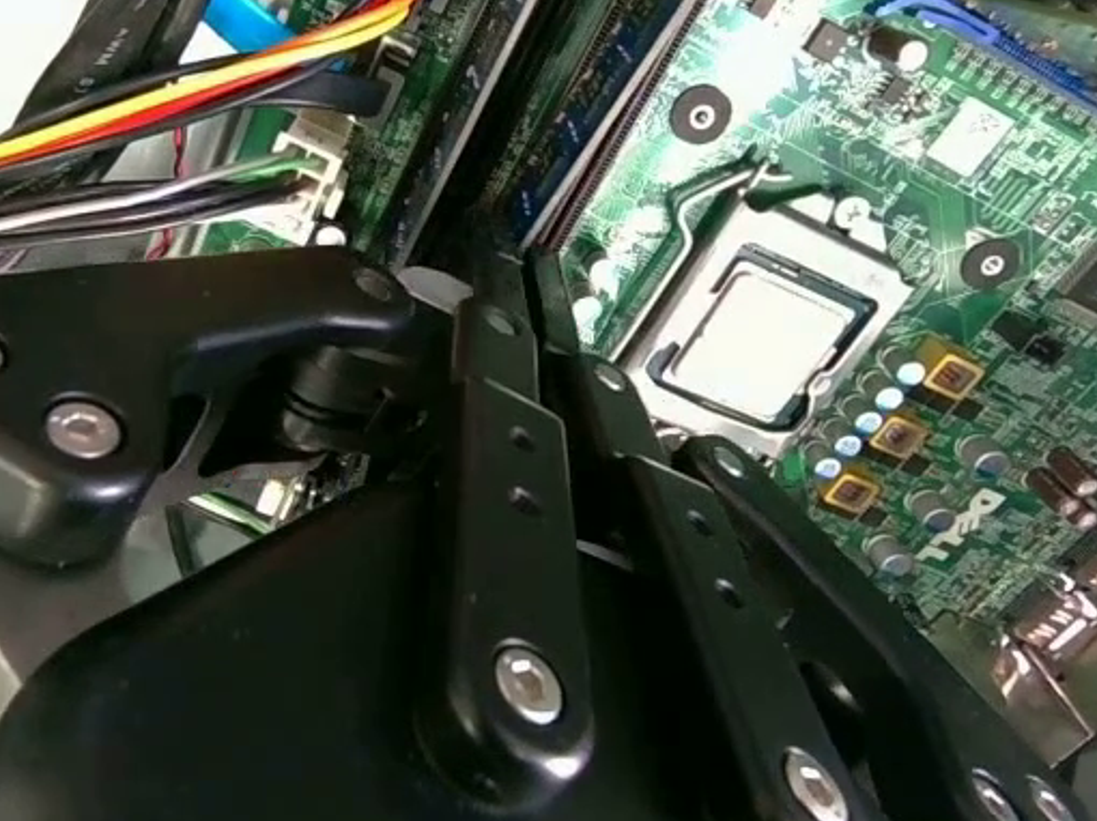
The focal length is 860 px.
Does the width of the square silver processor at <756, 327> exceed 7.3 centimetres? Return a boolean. false
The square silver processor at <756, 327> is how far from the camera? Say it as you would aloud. nineteen centimetres
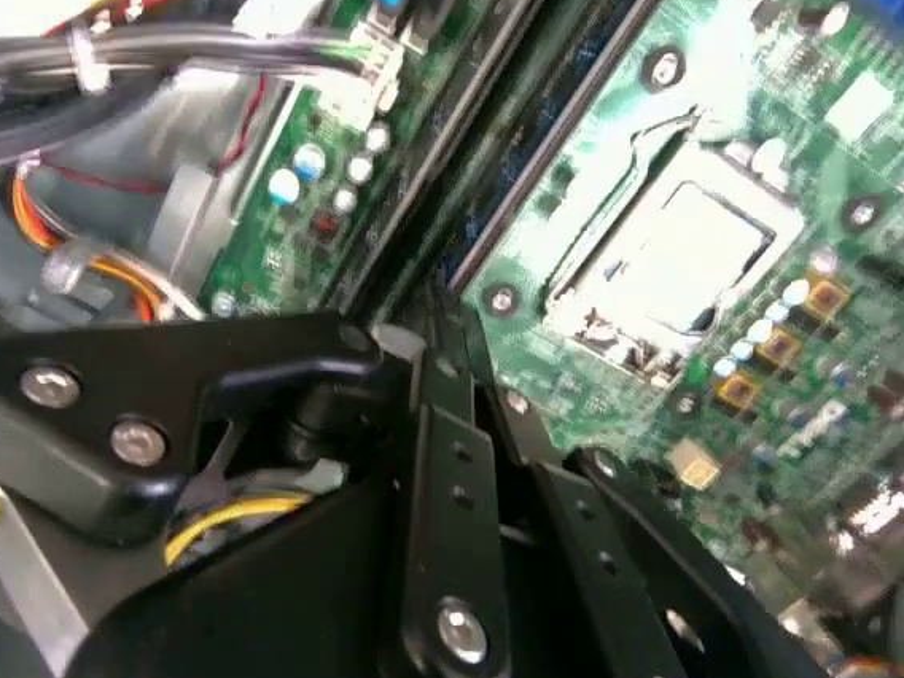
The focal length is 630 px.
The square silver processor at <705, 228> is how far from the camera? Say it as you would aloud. eighteen centimetres
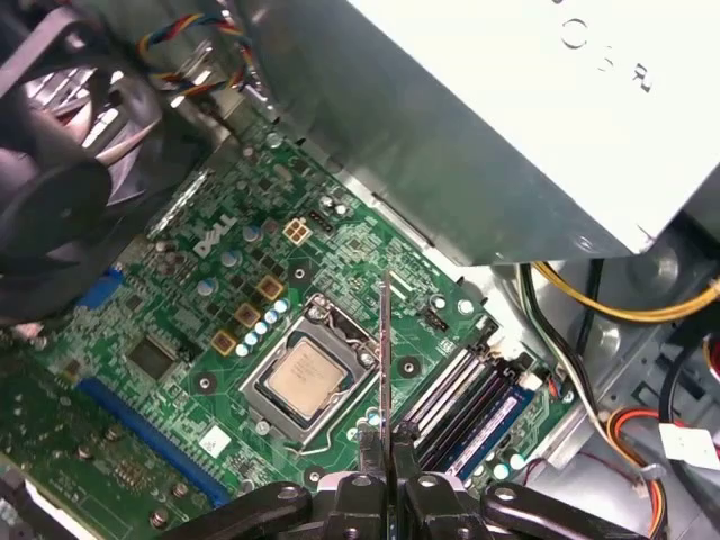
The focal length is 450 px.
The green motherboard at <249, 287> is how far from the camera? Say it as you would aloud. twenty-three centimetres
